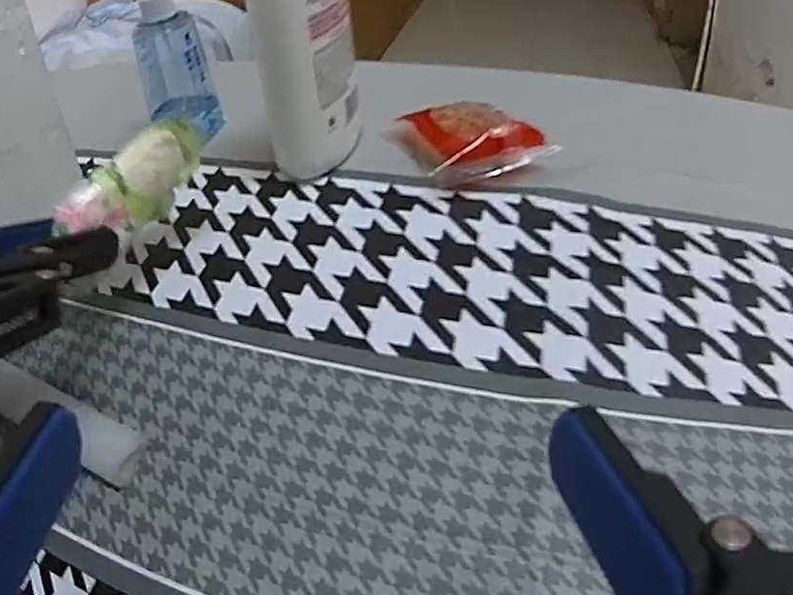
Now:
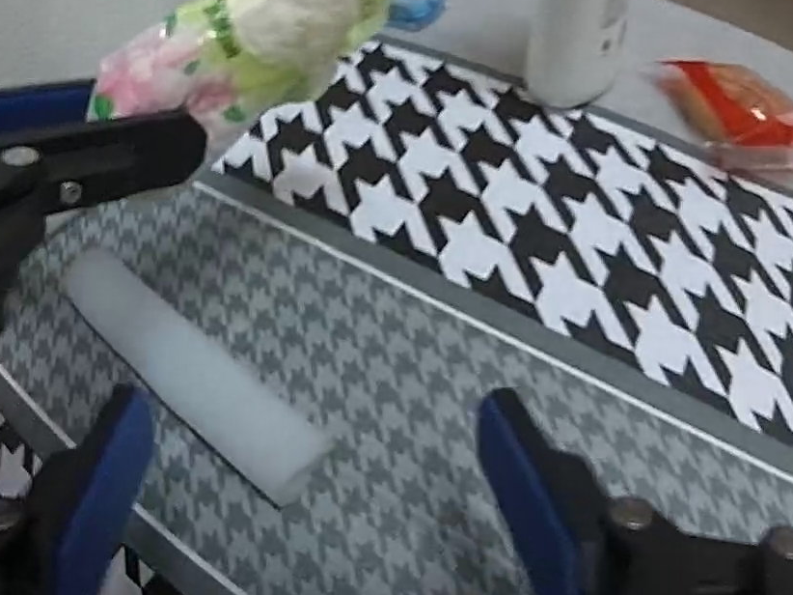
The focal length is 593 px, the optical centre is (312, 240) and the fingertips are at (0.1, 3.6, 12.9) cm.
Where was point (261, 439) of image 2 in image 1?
[97, 445]
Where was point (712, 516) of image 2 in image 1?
[448, 438]
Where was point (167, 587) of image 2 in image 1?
[53, 558]
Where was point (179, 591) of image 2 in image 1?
[61, 559]
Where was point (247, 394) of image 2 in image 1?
[90, 422]
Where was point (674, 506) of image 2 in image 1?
[411, 436]
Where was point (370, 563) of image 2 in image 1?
[184, 513]
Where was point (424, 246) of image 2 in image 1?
[204, 303]
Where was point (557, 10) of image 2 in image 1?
[279, 107]
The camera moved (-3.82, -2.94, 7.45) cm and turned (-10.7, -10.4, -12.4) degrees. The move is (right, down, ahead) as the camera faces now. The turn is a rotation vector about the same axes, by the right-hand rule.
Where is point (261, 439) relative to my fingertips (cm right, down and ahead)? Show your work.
Match in image 1: (97, 445)
Lens distortion: noticeable, but triangulation still works here
With the camera's turn undone = (97, 445) rotated by (10.7, 10.4, 12.4) degrees = (194, 286)
Disparity in y = 286 - 439 = -153 px
Pixels from centre = 286 - 240 = 46 px
Depth = (focal length * move down - pixels from centre * move ahead) / disparity = (593 * (-2.94) - 46 * 7.45) / (-153) = (-1743.42 - 342.7) / (-153) = -2086.12 / (-153) = 13.6 cm
Right of the camera: about -1.2 cm
Down from the camera: about 4.8 cm
Offset = (right, down, depth) - fingertips = (-1.2, 4.8, 13.6) - (0.1, 3.6, 12.9) = (-1.3, 1.2, 0.7) cm
Is that point where the fingertips would close? maybe
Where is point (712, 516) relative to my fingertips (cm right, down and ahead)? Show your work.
Match in image 1: (448, 438)
Lens distortion: too large to triangulate
Estimated depth: about 12.0 cm
Right of the camera: about 10.8 cm
Down from the camera: about 7.5 cm
Offset = (right, down, depth) - fingertips = (10.8, 7.5, 12.0) - (0.1, 3.6, 12.9) = (10.7, 3.9, -0.9) cm
Is that point where the fingertips would close? no
